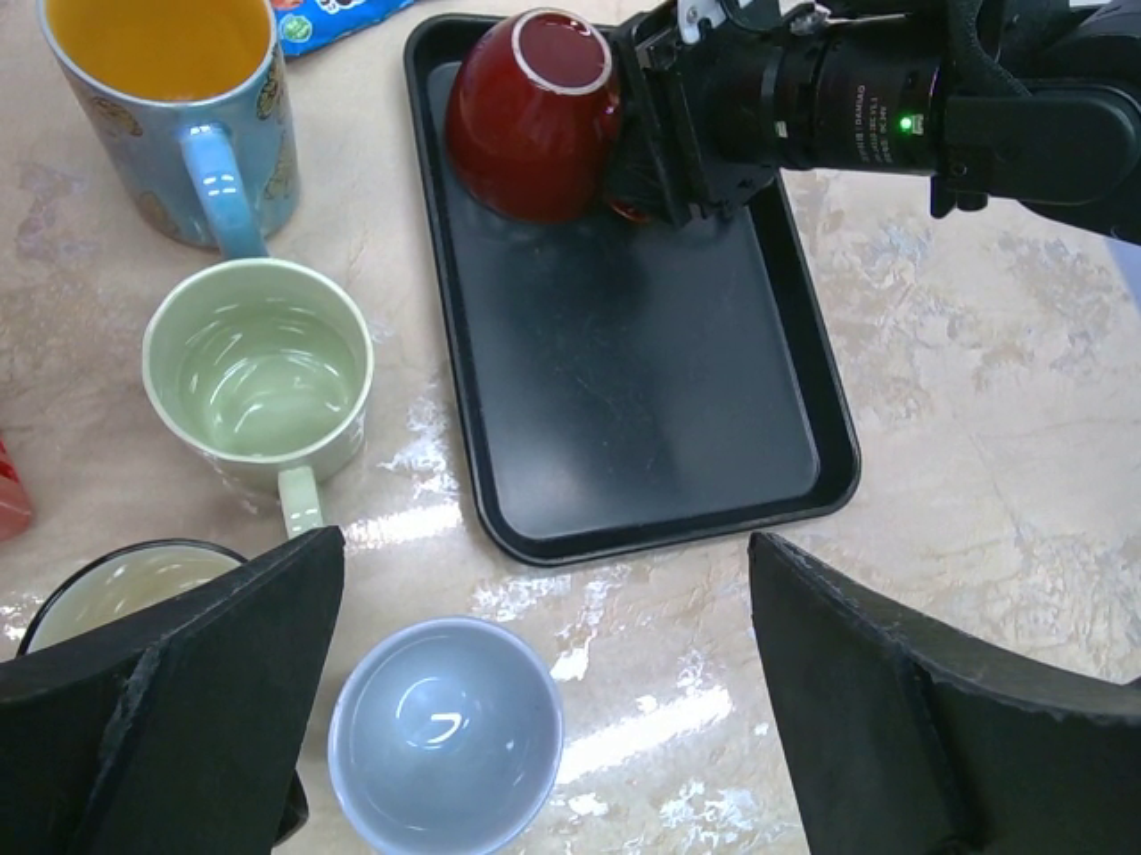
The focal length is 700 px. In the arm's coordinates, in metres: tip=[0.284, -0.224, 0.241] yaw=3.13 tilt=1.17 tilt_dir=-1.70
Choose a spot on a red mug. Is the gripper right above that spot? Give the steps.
Red mug: at (532, 105)
Going straight down, the gripper lands at: (442, 613)
Error right in the image ≈ 0.023 m
Error up in the image ≈ 0.254 m
Image right, in the arm's axes = (cos(yaw), sin(yaw)) = (cos(3.13), sin(3.13)) = (-1.000, 0.012)
Image up, in the arm's axes = (-sin(yaw), cos(yaw)) = (-0.012, -1.000)
Move = error right · image right + error up · image up = 0.023 · (-1.000, 0.012) + 0.254 · (-0.012, -1.000) = (-0.026, -0.254) m
Target = tip + move = (0.284, -0.224) + (-0.026, -0.254) = (0.258, -0.478) m
Distance to move = √((-0.026)² + (-0.254)²) = 0.255 m
Lined up (within 0.02 m)? 0.255 ≥ 0.02, so no
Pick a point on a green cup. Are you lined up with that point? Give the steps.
Green cup: at (259, 346)
Going straight down, the gripper lands at: (442, 613)
Error right in the image ≈ -0.099 m
Error up in the image ≈ 0.123 m
Image right, in the arm's axes = (cos(yaw), sin(yaw)) = (cos(3.13), sin(3.13)) = (-1.000, 0.012)
Image up, in the arm's axes = (-sin(yaw), cos(yaw)) = (-0.012, -1.000)
Move = error right · image right + error up · image up = -0.099 · (-1.000, 0.012) + 0.123 · (-0.012, -1.000) = (0.098, -0.124) m
Target = tip + move = (0.284, -0.224) + (0.098, -0.124) = (0.382, -0.348) m
Distance to move = √(0.098² + (-0.124)²) = 0.158 m
Lined up (within 0.02 m)? 0.158 ≥ 0.02, so no
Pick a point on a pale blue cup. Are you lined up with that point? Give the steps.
Pale blue cup: at (446, 734)
Going straight down, the gripper lands at: (442, 613)
Error right in the image ≈ 0.004 m
Error up in the image ≈ -0.056 m
Image right, in the arm's axes = (cos(yaw), sin(yaw)) = (cos(3.13), sin(3.13)) = (-1.000, 0.012)
Image up, in the arm's axes = (-sin(yaw), cos(yaw)) = (-0.012, -1.000)
Move = error right · image right + error up · image up = 0.004 · (-1.000, 0.012) + (-0.056) · (-0.012, -1.000) = (-0.003, 0.056) m
Target = tip + move = (0.284, -0.224) + (-0.003, 0.056) = (0.281, -0.168) m
Distance to move = √((-0.003)² + 0.056²) = 0.056 m
Lined up (within 0.02 m)? 0.056 ≥ 0.02, so no
